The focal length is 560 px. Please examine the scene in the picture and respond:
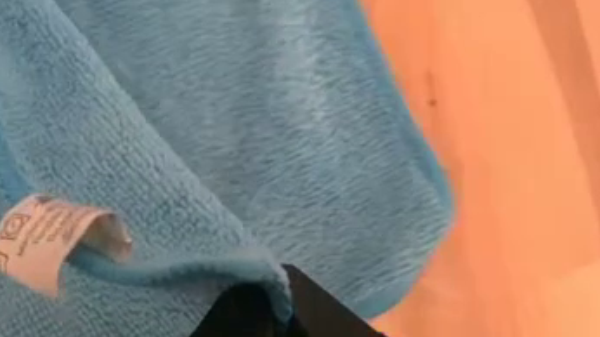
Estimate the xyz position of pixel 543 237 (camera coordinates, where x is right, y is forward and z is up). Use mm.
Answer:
(83, 205, -24)

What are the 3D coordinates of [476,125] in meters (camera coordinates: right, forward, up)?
(0.058, 0.199, 0.014)

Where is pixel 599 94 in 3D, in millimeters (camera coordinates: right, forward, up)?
(103, 212, 25)

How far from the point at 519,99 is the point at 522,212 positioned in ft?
0.126

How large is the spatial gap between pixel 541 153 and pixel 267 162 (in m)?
0.102

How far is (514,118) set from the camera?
20.3 cm

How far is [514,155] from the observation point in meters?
0.203

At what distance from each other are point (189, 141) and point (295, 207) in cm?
3.5

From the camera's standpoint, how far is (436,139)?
0.194 m

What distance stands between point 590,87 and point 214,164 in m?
0.138

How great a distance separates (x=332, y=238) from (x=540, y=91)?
0.096 metres

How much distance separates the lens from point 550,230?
206mm

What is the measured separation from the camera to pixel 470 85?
0.650ft

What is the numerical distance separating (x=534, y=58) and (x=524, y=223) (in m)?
0.056

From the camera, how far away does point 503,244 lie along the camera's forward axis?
201mm

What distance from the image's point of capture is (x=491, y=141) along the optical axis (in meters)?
0.200

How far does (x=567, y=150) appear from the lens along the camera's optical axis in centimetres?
20.8

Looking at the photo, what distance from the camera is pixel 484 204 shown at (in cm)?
19.9
